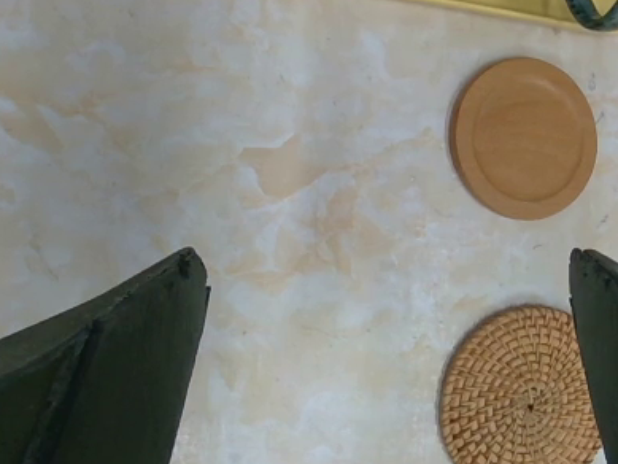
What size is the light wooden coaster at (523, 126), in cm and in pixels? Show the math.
Physical span ≈ 8.9 cm
Opposite edges: (481, 74), (568, 205)
Apparent span = √((568 - 481)² + (205 - 74)²) = 157 px
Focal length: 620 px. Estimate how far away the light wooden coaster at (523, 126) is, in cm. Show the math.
Distance = focal length × physical span / apparent span = 620 × 8.9 / 157 = 35.1 cm
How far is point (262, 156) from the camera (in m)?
0.304
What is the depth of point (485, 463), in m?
0.333
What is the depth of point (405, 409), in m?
0.324
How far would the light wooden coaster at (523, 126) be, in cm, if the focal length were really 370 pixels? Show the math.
Distance = focal length × physical span / apparent span = 370 × 8.9 / 157 = 21.0 cm
